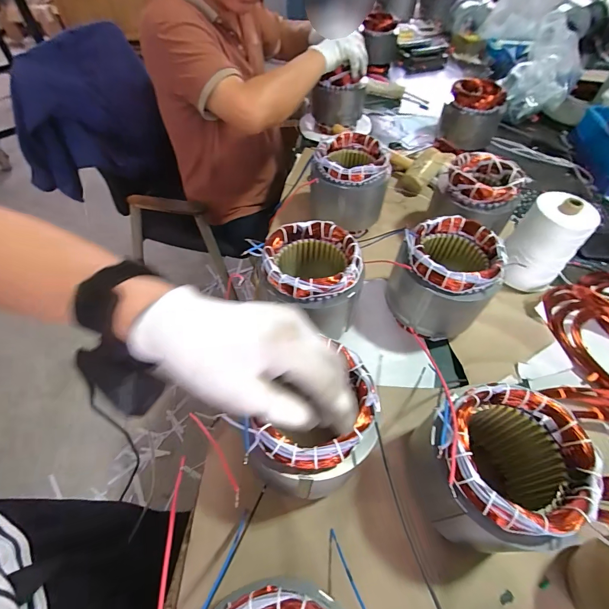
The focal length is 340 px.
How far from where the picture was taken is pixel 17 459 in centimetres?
112.3

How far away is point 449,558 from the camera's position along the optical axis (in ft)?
1.30

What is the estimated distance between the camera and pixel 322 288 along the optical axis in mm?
447

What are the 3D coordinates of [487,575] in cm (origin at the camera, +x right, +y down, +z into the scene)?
(21.8, 32.4, 40.5)

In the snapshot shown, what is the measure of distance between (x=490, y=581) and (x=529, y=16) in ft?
6.77

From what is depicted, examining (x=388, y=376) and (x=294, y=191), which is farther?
(x=294, y=191)

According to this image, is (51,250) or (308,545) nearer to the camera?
(51,250)

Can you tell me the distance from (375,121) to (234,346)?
3.811ft

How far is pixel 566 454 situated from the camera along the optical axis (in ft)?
1.14

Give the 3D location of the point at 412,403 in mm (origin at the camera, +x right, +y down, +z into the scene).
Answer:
(166, 152, 519)

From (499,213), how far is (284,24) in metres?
0.96

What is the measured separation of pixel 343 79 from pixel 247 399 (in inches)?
39.21

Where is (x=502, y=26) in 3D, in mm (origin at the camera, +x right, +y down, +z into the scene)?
(906, -1275, 1553)

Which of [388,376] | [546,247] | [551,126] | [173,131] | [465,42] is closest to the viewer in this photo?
[388,376]

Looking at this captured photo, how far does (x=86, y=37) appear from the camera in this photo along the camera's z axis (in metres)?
1.09

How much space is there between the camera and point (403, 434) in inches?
19.49

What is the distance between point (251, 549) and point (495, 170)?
761mm

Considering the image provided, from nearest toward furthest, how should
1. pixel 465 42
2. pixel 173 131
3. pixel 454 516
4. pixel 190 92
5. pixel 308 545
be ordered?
pixel 454 516 < pixel 308 545 < pixel 190 92 < pixel 173 131 < pixel 465 42

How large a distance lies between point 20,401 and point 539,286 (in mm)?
1687

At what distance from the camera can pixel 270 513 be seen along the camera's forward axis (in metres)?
0.42

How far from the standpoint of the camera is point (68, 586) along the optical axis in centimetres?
34.8

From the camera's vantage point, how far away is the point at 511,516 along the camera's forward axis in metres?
0.29
